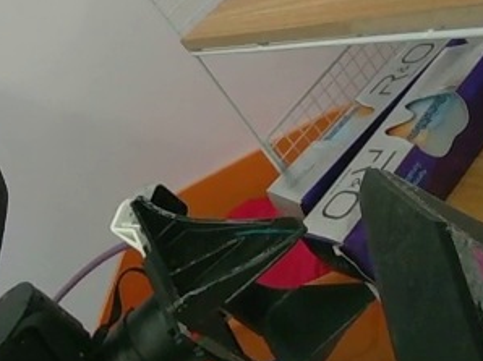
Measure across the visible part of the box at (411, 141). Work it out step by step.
Physical size ~ 6.1 cm
Opposite edges: (385, 120), (458, 180)
Size in pixels = sqrt((458 - 385)**2 + (180 - 120)**2) = 94 px
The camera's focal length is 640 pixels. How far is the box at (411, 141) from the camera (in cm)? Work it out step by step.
Depth = focal length * physical size / size in pixels = 640 * 6.1 / 94 = 41.5 cm
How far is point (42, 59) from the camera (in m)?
0.805
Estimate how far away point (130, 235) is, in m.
0.414
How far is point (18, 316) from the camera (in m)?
0.378
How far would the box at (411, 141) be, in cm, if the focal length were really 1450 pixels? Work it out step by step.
Depth = focal length * physical size / size in pixels = 1450 * 6.1 / 94 = 94.1 cm
